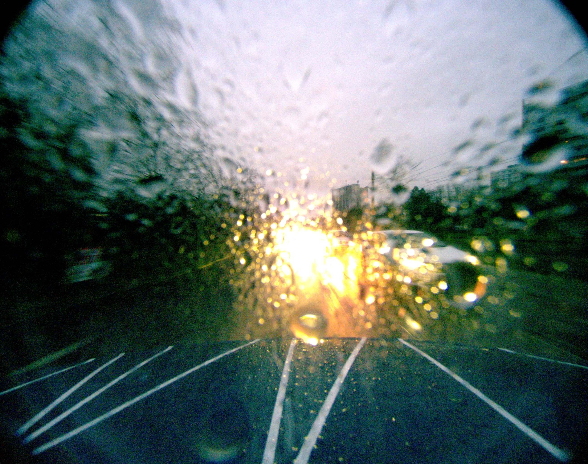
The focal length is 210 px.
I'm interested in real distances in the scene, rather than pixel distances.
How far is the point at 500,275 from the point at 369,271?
15.3 ft

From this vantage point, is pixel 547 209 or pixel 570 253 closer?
pixel 570 253

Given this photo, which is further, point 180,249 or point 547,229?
point 547,229

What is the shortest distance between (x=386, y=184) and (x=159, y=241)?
60.5 feet

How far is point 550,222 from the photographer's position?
3324cm

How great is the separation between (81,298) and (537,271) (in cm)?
1343

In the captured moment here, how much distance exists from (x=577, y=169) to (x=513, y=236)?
53524mm

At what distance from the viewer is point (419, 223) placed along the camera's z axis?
2469 inches

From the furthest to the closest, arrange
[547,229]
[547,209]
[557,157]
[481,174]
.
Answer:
[557,157] > [547,209] > [547,229] > [481,174]

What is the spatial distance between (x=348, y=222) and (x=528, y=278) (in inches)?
2920

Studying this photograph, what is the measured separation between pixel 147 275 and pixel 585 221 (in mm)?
53862

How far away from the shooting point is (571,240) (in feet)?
82.3

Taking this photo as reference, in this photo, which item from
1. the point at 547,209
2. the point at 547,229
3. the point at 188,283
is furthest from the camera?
the point at 547,209

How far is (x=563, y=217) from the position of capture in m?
33.1

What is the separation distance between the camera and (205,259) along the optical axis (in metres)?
12.6

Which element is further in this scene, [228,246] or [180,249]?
[228,246]

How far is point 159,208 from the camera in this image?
2036cm

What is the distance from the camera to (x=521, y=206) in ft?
106

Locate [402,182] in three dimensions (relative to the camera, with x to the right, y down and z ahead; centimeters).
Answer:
(879, -424, 1695)

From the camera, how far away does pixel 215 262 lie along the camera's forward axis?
11673 millimetres

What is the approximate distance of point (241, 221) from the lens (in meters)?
41.1

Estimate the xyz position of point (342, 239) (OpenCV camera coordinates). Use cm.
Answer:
(362, 40, 1567)

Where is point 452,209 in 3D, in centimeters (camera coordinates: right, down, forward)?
(4027, -623, 5272)
